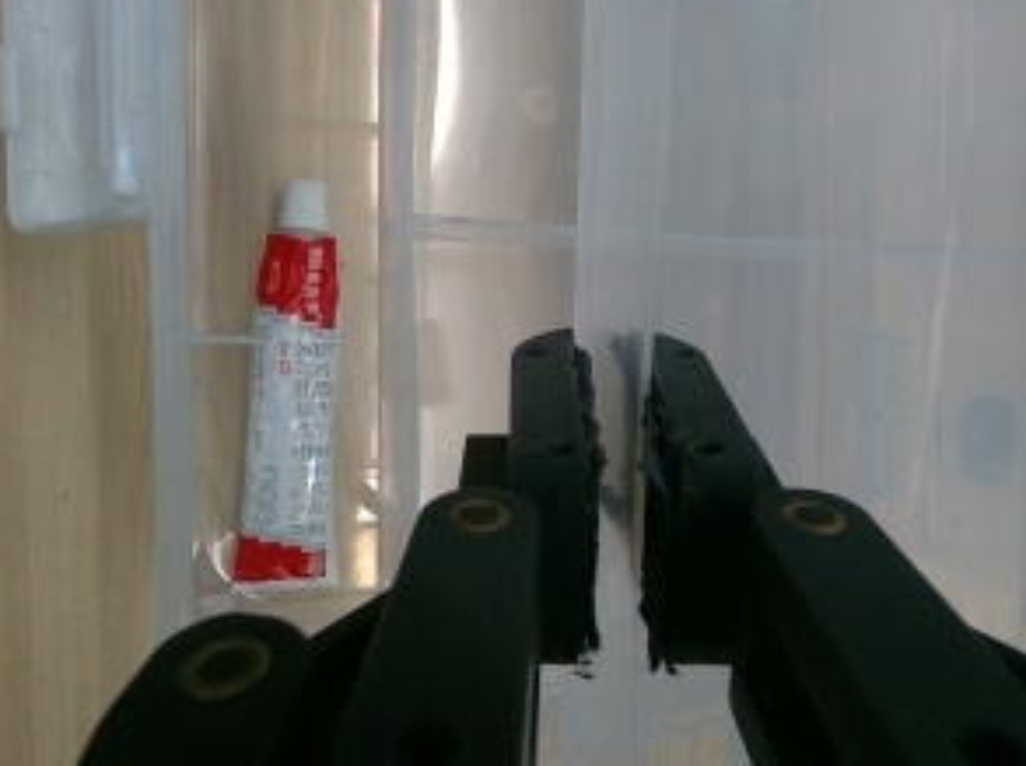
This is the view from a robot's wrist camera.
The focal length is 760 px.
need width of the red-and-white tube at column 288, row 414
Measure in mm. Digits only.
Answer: 27
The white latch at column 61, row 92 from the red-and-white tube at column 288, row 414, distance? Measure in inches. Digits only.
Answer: 4.3
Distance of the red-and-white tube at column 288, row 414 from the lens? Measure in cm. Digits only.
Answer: 24.3
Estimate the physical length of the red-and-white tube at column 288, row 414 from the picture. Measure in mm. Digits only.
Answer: 130
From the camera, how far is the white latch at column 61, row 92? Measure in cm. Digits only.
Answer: 17.9
